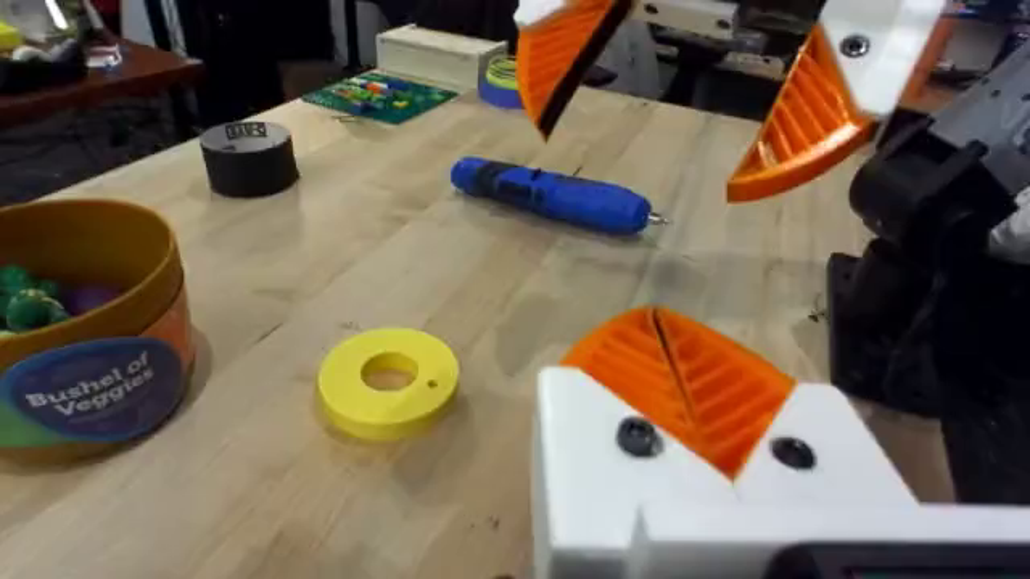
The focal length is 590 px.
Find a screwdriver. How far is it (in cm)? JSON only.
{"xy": [549, 195], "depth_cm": 56.6}
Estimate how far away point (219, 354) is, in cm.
39.8
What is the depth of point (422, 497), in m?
0.320
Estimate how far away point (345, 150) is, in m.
0.691
